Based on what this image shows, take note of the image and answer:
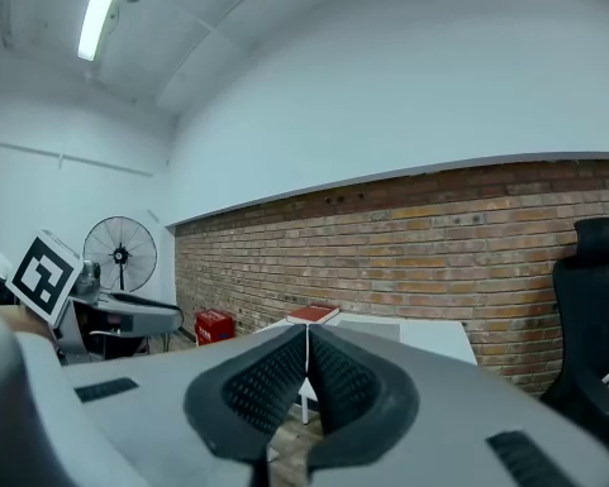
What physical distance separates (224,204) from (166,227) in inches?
55.34

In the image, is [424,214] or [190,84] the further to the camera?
[190,84]

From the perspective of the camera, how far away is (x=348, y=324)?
71.7cm

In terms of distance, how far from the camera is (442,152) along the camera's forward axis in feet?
1.941

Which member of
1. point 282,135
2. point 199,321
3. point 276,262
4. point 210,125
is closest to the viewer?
point 282,135

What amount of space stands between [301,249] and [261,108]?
1059 millimetres

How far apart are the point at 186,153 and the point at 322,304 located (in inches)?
85.37

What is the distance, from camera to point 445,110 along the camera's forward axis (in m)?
0.563

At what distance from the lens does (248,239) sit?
1.385 meters

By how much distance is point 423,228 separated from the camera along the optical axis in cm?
76.0

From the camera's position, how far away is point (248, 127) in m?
1.244

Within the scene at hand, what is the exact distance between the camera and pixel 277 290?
1.218 m

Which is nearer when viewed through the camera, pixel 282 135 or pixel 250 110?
pixel 282 135

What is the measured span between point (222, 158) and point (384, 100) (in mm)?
1276

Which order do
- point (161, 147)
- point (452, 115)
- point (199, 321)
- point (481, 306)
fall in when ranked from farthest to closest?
point (161, 147) > point (199, 321) > point (481, 306) > point (452, 115)

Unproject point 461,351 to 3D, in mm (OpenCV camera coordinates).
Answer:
(484, 352, 461)

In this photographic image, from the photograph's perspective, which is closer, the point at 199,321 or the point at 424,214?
the point at 424,214

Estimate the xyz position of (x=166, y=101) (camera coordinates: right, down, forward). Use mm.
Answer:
(-1936, -1890, 1898)

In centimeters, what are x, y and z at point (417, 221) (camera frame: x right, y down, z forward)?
(50.5, -8.9, 77.6)

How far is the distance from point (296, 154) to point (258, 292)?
0.937 m

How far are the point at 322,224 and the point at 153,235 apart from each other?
2.263 metres

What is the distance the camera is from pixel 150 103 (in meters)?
1.924

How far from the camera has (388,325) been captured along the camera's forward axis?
0.657 meters
